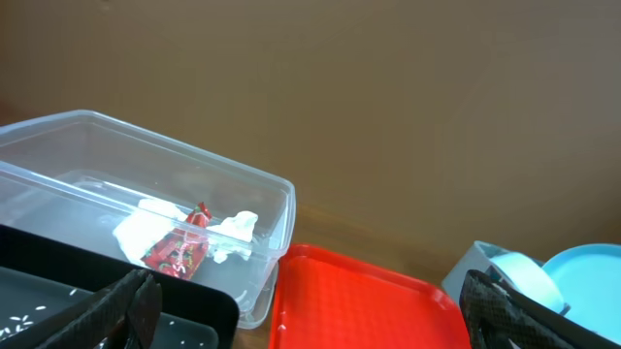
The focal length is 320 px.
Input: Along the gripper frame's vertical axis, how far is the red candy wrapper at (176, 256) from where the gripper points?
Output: down: 17 centimeters
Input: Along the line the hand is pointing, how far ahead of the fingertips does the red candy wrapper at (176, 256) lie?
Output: approximately 21 centimeters
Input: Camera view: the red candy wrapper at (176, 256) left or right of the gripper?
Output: left
